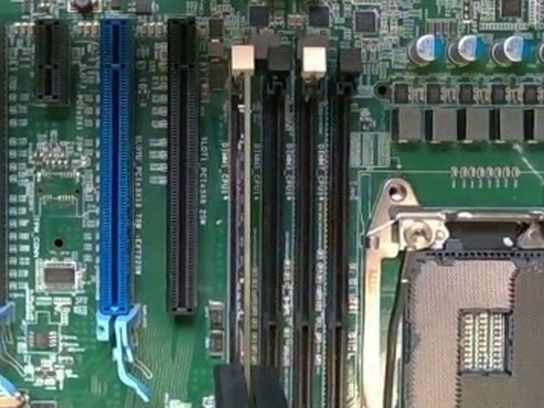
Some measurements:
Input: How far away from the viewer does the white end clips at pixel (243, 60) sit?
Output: The white end clips at pixel (243, 60) sits about 17.0cm away.
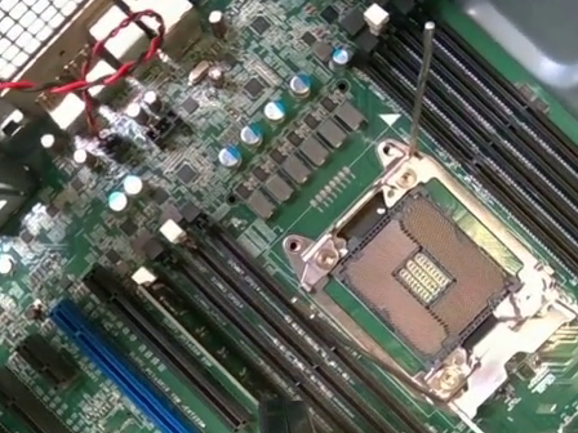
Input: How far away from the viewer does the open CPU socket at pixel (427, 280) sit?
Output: The open CPU socket at pixel (427, 280) sits about 21.6cm away.
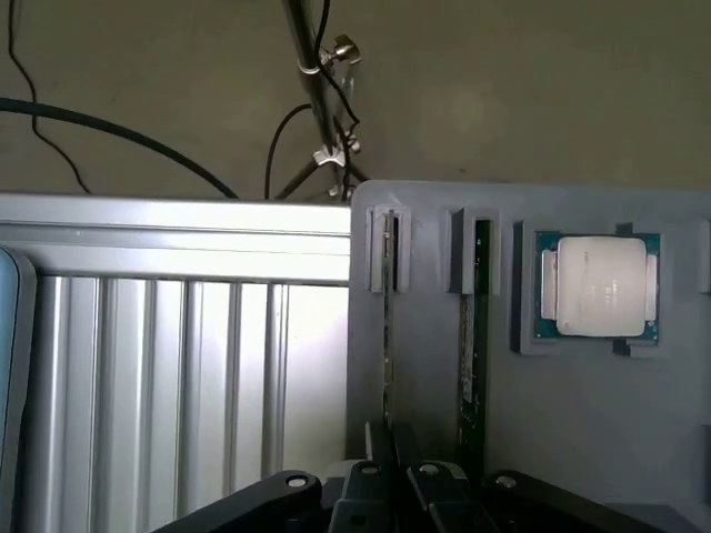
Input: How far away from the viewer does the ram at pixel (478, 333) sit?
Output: The ram at pixel (478, 333) sits about 17.9cm away.
